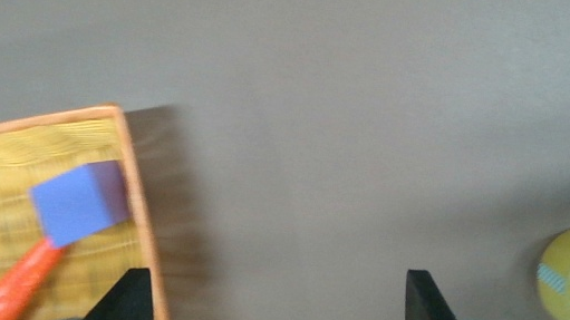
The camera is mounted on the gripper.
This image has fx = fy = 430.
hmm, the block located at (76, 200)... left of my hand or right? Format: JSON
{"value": "left"}

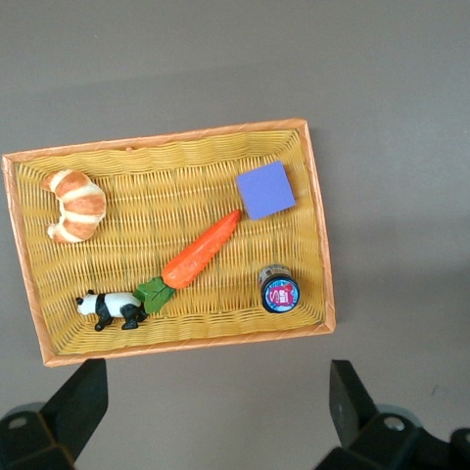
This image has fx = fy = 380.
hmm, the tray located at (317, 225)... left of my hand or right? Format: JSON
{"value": "right"}

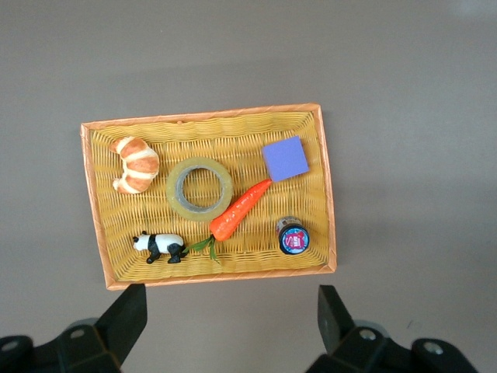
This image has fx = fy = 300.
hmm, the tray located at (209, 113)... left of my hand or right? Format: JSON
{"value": "left"}

